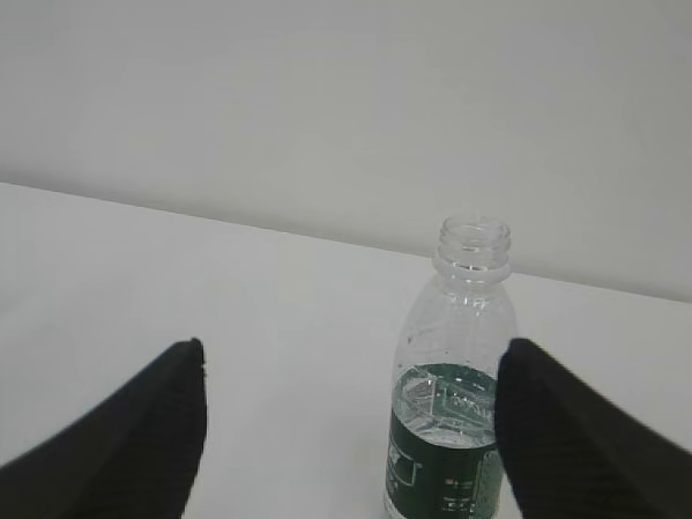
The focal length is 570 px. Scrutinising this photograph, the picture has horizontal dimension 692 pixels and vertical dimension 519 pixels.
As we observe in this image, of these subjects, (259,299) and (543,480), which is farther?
(259,299)

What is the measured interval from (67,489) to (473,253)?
7.27 inches

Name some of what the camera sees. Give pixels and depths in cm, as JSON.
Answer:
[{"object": "bottle", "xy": [449, 429], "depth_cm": 24.8}]

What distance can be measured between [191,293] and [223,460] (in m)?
0.19

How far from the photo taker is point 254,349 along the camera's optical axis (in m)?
0.43

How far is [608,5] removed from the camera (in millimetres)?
432

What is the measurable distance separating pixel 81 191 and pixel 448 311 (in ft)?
1.88

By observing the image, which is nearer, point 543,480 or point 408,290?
point 543,480

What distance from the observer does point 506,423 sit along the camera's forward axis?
0.366ft

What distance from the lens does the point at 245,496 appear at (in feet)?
1.05

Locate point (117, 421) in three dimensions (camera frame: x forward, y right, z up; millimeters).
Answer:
(85, -34, -24)

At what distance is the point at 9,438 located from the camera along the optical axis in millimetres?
348

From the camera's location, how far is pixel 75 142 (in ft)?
2.12

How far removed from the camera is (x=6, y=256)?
53.9cm

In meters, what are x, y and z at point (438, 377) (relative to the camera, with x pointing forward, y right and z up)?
(0.246, 0.040, -0.051)

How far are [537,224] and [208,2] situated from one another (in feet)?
1.22

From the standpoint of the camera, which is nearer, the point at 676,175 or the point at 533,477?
the point at 533,477

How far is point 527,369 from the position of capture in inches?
4.03
